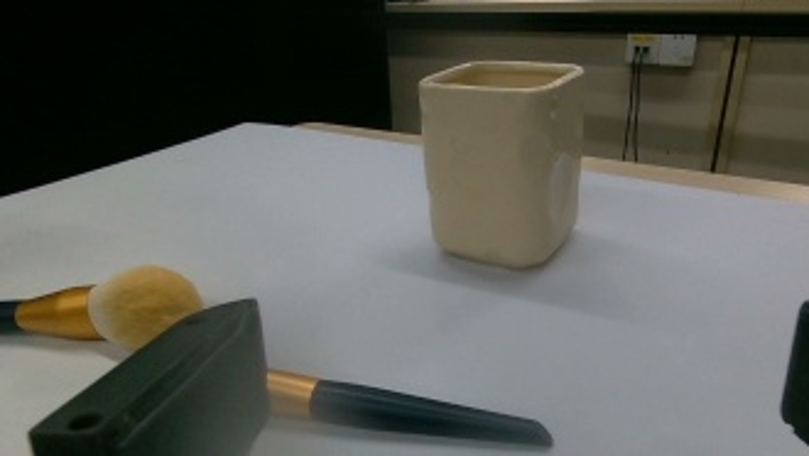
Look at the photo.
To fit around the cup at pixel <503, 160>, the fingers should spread 9.4 centimeters.
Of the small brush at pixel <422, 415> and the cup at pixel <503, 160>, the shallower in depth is the small brush.
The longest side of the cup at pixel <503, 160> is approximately 13.5 centimeters.
